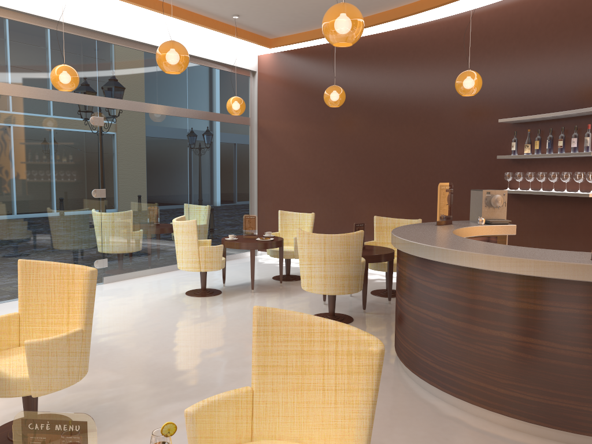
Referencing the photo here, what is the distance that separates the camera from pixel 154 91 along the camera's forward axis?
7854 mm

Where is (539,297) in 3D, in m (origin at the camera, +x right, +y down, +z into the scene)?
(1.44, 0.45, 3.04)

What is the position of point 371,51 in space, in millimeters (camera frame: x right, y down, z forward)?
(1199, -2707, 8151)

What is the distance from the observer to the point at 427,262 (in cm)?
367

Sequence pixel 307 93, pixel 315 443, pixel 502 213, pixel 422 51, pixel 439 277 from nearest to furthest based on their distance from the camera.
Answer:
pixel 315 443 < pixel 439 277 < pixel 502 213 < pixel 422 51 < pixel 307 93

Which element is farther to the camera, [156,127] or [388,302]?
[156,127]

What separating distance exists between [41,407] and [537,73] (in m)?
6.10

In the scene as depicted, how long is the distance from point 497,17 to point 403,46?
1.53 metres

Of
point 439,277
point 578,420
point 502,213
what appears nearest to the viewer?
point 578,420

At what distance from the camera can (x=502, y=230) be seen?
5.08 metres

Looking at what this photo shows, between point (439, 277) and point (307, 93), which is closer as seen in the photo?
point (439, 277)

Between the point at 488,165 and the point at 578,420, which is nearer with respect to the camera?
the point at 578,420

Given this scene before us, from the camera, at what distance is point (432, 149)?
7.49m

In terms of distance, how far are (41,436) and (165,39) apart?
7529 mm

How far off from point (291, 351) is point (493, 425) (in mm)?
1838

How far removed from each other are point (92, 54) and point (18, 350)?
497 cm

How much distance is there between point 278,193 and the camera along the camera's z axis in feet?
31.3

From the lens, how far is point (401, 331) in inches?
162

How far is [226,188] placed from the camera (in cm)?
926

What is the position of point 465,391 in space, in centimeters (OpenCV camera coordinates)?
(112, 112, 341)

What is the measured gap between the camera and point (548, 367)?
304 cm

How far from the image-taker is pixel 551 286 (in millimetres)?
2997

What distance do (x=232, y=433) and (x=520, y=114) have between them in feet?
18.5
